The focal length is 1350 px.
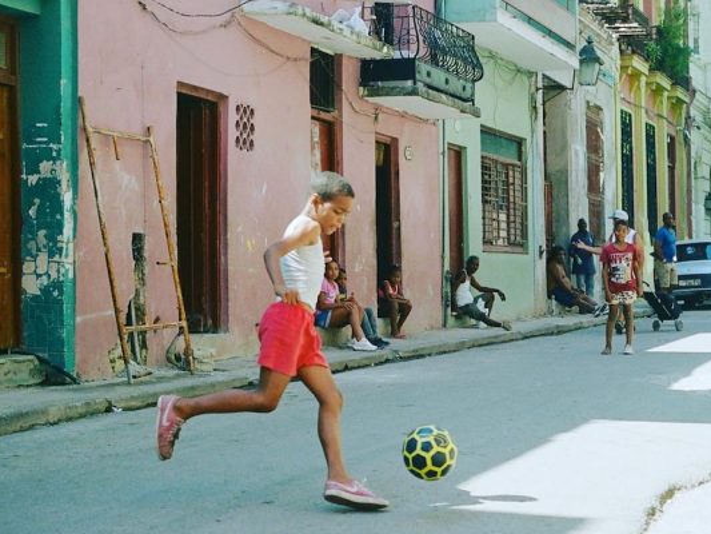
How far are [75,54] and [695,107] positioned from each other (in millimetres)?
32962

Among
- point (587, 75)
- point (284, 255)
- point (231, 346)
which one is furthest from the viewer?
point (587, 75)

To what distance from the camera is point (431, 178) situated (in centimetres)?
2096

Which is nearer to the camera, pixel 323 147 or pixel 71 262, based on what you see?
pixel 71 262

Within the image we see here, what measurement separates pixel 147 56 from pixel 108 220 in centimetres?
178

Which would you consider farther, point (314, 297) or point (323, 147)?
point (323, 147)

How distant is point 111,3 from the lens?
12444mm

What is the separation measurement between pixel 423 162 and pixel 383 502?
49.4 ft

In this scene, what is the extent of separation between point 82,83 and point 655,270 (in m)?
12.3

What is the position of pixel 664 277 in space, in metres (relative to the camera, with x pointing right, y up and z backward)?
(4.98, -0.16, -21.66)

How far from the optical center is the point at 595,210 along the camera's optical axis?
30.2 metres

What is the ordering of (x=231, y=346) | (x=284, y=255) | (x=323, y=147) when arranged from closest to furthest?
(x=284, y=255) < (x=231, y=346) < (x=323, y=147)

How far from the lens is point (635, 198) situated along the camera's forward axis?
34.4 metres

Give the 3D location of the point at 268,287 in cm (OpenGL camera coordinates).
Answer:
(-100, -24, -1557)

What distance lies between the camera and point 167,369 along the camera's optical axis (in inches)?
510

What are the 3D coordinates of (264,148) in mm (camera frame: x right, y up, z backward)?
(-1040, 1354, -15487)

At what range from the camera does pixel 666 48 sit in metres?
36.4

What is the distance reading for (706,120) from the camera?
4349 centimetres

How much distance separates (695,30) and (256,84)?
101 feet

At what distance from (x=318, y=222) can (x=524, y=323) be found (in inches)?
668

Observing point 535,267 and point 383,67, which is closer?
point 383,67

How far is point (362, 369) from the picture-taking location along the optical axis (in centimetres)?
1464

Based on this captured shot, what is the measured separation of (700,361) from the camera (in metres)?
14.5
